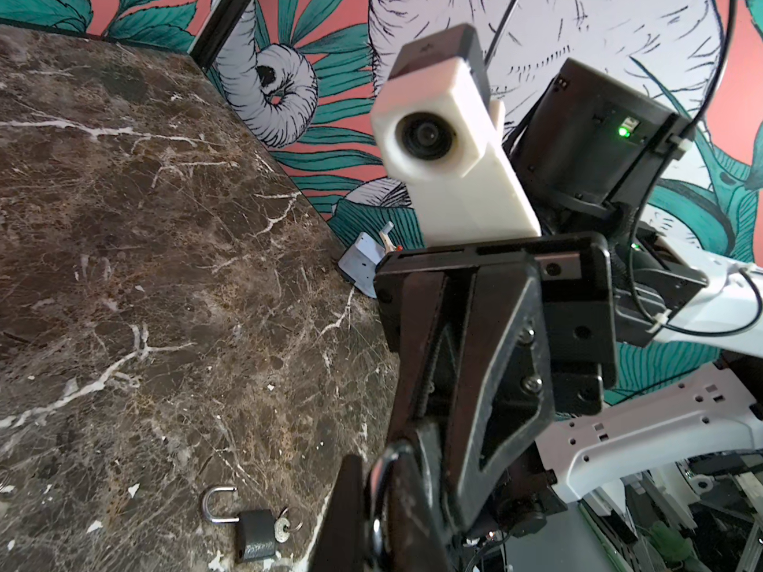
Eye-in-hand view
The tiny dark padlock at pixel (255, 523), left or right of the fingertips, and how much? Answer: left by 0.095m
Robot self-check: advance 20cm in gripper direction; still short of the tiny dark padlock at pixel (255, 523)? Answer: nope
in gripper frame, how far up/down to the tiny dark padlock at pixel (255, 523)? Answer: down by 0.236m
